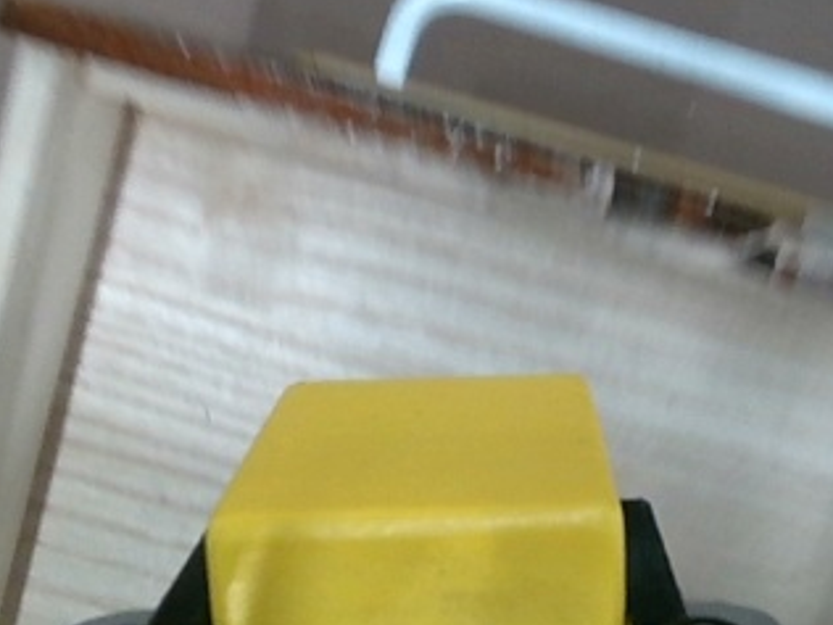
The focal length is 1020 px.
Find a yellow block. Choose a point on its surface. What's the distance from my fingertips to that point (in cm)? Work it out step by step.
Where the fingertips would meet: at (435, 549), depth ≈ 16.4 cm
Yellow block: at (417, 536), depth ≈ 11.9 cm
Forward = object depth - fingertip depth = 11.9 - 16.4 = -4.5 cm
Right of the fingertips ≈ 0.1 cm
Down from the fingertips ≈ -1.8 cm
Distance = √(forward² + right² + down²) = √((-4.5)² + 0.1² + (-1.8)²) = 4.8 cm
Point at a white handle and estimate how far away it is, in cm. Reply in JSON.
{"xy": [702, 56], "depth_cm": 25.3}
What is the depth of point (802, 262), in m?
0.227
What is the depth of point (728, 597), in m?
0.310
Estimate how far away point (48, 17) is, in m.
0.220
